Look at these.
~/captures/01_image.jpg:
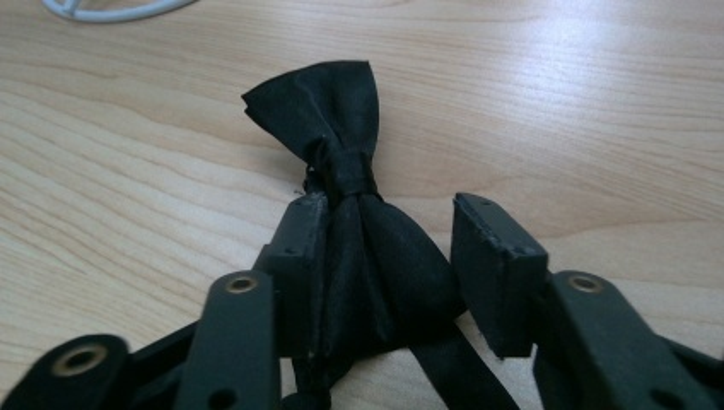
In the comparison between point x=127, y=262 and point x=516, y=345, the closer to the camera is point x=516, y=345.
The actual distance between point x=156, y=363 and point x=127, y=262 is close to 8 cm.
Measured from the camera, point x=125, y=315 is 12 cm away.
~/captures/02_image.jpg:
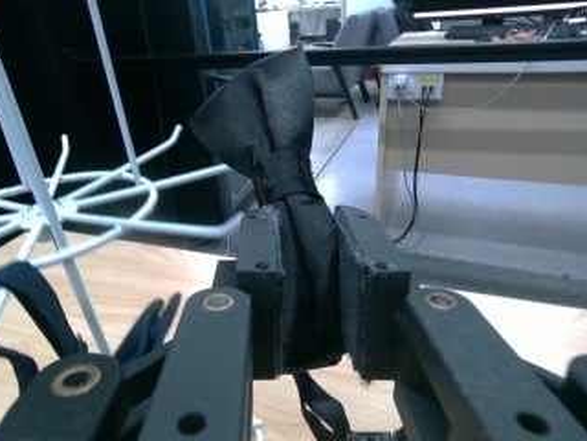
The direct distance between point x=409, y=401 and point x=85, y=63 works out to 145 cm.
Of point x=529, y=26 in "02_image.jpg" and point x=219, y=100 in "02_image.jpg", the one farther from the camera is point x=529, y=26 in "02_image.jpg".
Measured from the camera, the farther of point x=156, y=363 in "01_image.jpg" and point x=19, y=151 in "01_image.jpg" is point x=19, y=151 in "01_image.jpg".
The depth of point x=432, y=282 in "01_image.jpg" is 9 cm.
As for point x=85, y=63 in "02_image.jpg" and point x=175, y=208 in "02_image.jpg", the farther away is point x=175, y=208 in "02_image.jpg".
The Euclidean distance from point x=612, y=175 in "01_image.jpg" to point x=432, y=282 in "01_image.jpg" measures 8 cm.
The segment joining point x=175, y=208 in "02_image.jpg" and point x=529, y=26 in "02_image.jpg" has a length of 150 cm.
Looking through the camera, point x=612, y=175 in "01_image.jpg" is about 13 cm away.
